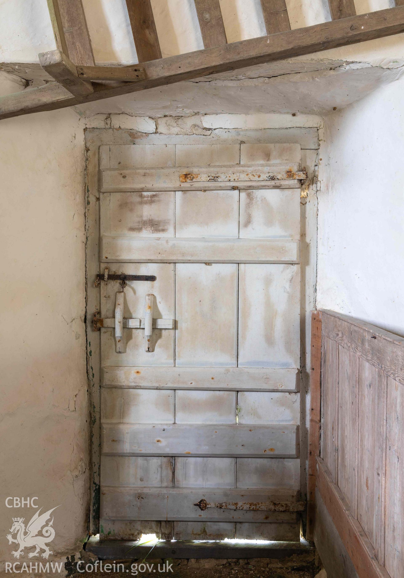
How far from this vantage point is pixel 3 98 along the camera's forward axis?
3.63 ft

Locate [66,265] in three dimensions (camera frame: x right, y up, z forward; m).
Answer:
(-0.56, 0.10, 1.45)

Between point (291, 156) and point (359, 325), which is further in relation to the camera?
point (291, 156)

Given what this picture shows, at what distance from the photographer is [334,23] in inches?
41.1

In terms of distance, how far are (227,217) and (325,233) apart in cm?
43

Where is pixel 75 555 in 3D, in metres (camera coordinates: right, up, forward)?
(-0.52, -1.09, 1.43)

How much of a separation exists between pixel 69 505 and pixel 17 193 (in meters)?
1.24

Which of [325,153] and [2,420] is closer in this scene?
[2,420]

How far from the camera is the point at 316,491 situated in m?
1.47

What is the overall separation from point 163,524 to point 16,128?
67.0 inches

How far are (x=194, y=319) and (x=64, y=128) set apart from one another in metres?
0.96

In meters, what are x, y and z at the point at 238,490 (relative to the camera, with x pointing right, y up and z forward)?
(0.16, -0.87, 1.50)

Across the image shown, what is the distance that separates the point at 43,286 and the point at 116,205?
0.47 meters

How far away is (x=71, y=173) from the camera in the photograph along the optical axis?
4.83 feet

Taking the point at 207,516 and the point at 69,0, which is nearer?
the point at 69,0

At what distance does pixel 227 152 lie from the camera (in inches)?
59.7

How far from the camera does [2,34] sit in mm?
1131

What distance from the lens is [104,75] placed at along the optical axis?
1.04 meters

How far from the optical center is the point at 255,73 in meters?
1.19

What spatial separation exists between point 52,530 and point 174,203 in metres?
1.41

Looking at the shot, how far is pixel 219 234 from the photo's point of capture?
1518mm
